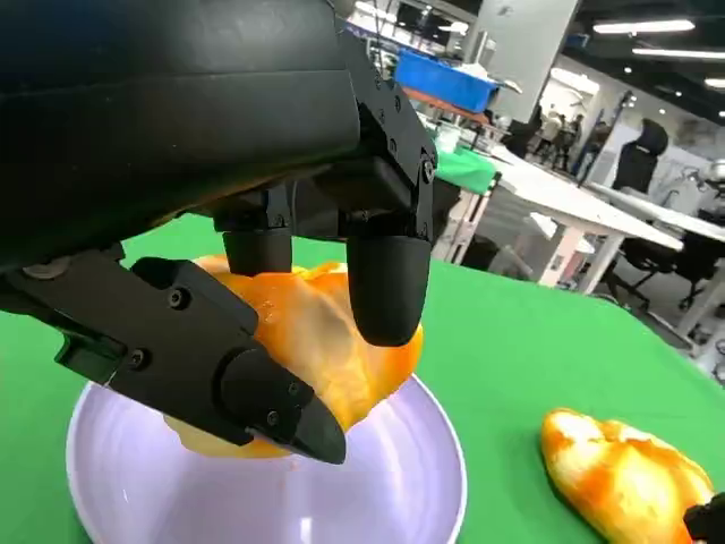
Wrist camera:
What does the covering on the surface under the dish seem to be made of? Green cloth, by the look of it
Of pixel (458, 277) and pixel (614, 69), which is a longer way from the camera? I think pixel (614, 69).
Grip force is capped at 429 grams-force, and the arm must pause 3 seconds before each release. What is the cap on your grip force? 429 grams-force
How much deeper does pixel (624, 400) sit in the image than the plate at (385, 487)? Roughly 0.177 meters.
At what distance from the camera does pixel (185, 465) appear? 0.216 meters from the camera.
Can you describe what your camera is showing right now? A black robotic hand is holding a golden-brown, bread-like item over a pale purple plate on a green surface, with a similar item to the right and a workspace with tables and chairs behind.
